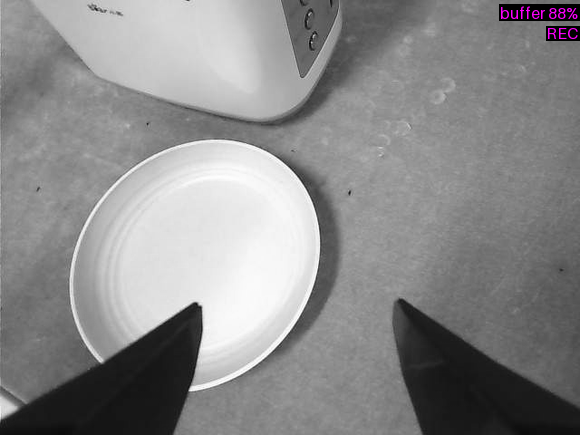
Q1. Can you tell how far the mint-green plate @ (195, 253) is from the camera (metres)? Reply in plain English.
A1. Maybe 0.339 metres.

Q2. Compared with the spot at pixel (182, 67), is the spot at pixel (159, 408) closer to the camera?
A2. yes

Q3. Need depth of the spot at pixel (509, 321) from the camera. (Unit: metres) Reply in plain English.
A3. About 0.282 metres from the camera.

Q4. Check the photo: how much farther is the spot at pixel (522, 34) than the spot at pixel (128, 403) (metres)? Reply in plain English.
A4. My estimate is 0.298 metres.

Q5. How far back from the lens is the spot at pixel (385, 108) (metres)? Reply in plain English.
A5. It's 0.371 metres away.

